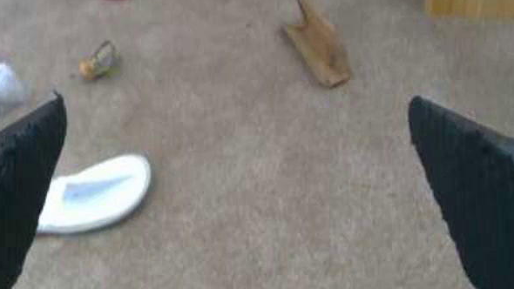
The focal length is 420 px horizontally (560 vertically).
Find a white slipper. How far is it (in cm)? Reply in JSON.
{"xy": [86, 200], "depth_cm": 66.3}
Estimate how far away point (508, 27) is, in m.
0.811
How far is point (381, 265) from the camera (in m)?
0.541
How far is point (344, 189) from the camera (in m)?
0.628
